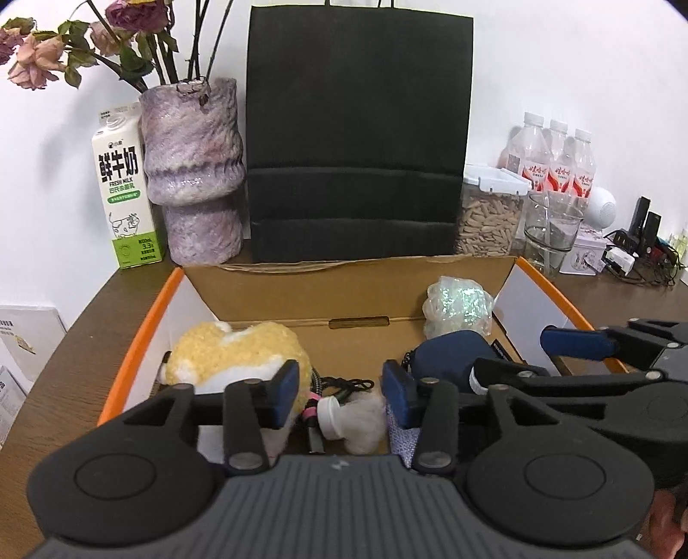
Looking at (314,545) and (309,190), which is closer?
(314,545)

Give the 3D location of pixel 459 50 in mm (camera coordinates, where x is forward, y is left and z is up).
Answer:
(264, -129, 260)

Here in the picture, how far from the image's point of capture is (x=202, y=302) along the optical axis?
0.915 ft

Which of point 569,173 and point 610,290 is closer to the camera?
point 610,290

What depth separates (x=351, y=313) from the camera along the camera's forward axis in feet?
1.014

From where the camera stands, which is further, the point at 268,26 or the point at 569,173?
the point at 569,173

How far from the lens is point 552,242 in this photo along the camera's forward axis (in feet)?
1.261

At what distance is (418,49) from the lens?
271 millimetres

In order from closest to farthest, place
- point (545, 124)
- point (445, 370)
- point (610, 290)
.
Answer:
point (445, 370)
point (610, 290)
point (545, 124)

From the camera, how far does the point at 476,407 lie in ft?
0.299

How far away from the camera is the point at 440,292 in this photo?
0.264m

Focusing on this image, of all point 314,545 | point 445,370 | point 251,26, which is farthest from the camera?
point 251,26

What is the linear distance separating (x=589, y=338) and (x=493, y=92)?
0.424m

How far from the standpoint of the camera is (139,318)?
1.014ft

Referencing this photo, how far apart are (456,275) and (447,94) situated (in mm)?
202

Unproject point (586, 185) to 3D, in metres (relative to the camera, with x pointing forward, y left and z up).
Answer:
(0.420, -0.428, 0.180)

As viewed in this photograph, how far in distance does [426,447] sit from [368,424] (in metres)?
0.133

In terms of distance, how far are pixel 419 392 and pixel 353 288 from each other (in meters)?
0.192

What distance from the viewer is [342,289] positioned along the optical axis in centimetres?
29.2

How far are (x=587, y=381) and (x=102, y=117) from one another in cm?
54.7

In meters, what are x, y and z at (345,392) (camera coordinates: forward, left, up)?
(0.224, -0.003, -0.076)

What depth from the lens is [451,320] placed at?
0.253 meters

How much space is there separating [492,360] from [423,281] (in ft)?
0.441
